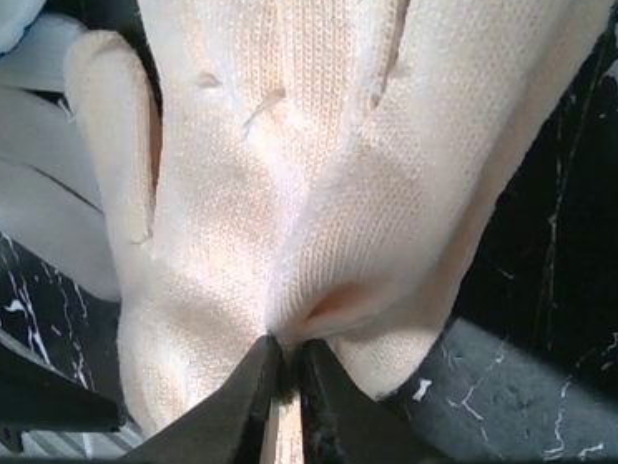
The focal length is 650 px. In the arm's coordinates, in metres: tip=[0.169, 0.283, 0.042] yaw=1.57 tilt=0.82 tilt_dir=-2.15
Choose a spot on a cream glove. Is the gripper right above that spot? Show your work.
Cream glove: pixel (371, 29)
Spot straight below the gripper: (292, 350)
Gap right in the image ≈ 0.008 m
Gap up in the image ≈ 0.070 m
Image right, in the arm's axes = (cos(yaw), sin(yaw)) = (cos(1.57), sin(1.57)) = (0.001, 1.000)
Image up, in the arm's axes = (-sin(yaw), cos(yaw)) = (-1.000, 0.001)
Move = gap right · image right + gap up · image up = 0.008 · (0.001, 1.000) + 0.070 · (-1.000, 0.001) = (-0.070, 0.008) m
Target = tip + move = (0.169, 0.283) + (-0.070, 0.008) = (0.099, 0.291) m
Distance to move = √((-0.070)² + 0.008²) = 0.070 m
Lined up (within 0.02 m)? 0.070 ≥ 0.02, so no
